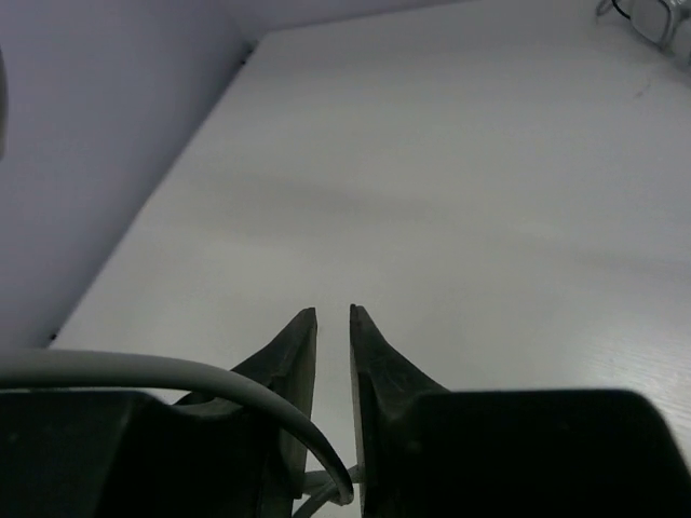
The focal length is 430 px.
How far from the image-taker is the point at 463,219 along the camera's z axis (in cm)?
41.4

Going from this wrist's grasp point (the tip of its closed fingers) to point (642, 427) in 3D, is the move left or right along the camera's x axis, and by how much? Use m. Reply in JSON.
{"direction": "right", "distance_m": 0.028}

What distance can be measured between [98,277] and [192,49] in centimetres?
44.4

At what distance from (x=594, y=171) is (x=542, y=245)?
0.285 feet

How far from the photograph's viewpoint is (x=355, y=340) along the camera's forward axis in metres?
0.111

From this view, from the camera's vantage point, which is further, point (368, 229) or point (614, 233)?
point (368, 229)

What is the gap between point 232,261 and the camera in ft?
1.752

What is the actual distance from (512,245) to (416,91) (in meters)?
0.267

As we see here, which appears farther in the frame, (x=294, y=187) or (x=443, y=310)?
(x=294, y=187)

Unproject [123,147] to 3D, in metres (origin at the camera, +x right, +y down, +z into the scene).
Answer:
(-0.376, -0.193, 0.710)

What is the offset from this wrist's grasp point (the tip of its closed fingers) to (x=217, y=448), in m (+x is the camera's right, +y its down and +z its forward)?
(-0.009, 0.002, -0.101)

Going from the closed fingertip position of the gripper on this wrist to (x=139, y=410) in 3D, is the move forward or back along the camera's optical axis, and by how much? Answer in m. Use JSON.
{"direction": "back", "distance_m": 0.116}

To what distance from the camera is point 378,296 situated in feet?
1.358

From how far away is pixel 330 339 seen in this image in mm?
414

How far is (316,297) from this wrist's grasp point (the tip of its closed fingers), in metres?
0.300

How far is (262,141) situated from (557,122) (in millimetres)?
402

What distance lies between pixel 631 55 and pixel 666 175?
157 mm

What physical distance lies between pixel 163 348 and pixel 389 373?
489mm

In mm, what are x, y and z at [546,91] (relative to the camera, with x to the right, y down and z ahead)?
(211, -182, 448)

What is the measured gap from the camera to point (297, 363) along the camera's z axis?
97 millimetres

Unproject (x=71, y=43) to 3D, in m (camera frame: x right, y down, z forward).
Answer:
(-0.410, -0.325, 0.627)

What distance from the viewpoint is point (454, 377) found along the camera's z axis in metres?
0.345

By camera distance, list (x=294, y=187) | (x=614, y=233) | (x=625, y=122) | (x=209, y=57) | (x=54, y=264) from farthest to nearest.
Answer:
(x=209, y=57)
(x=54, y=264)
(x=294, y=187)
(x=625, y=122)
(x=614, y=233)

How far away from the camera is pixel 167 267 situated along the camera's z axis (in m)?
0.589

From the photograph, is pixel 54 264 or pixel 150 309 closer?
pixel 150 309

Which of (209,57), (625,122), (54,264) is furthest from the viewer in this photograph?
(209,57)

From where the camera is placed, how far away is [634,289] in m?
0.316
